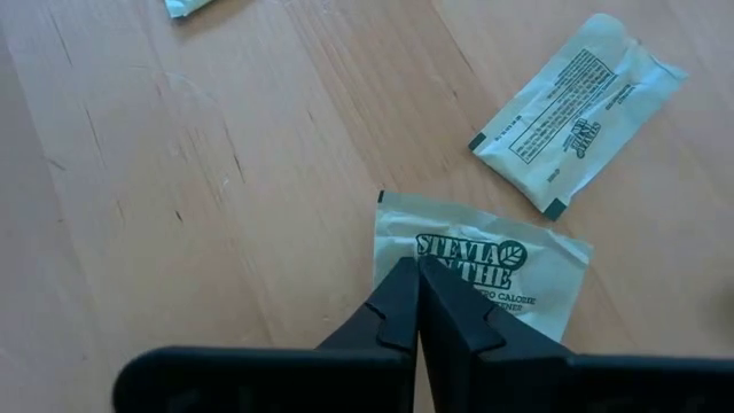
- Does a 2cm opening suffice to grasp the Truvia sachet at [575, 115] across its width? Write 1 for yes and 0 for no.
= 0
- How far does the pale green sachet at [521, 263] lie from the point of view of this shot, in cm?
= 10.7
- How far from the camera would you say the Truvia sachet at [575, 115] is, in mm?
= 115
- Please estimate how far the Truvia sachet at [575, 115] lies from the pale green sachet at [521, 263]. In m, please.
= 0.050
